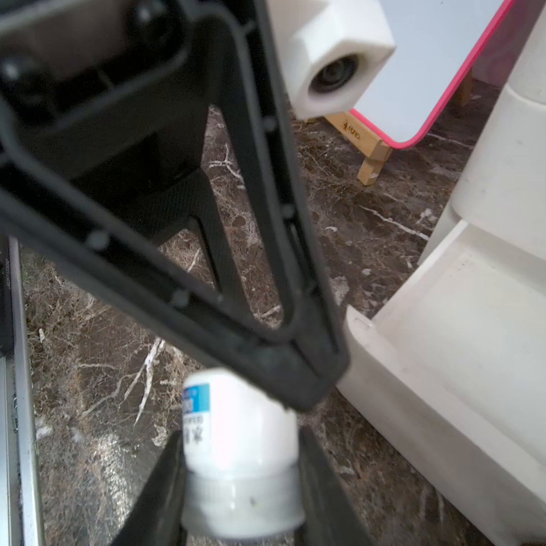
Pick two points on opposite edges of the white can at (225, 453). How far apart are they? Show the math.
Physical span ≈ 3.0 cm
Opposite edges: (184, 453), (297, 454)
Apparent span = √((297 − 184)² + (454 − 453)²) = 113 px
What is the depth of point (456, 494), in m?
0.178
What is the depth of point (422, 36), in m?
0.308
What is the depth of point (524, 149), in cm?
17.0
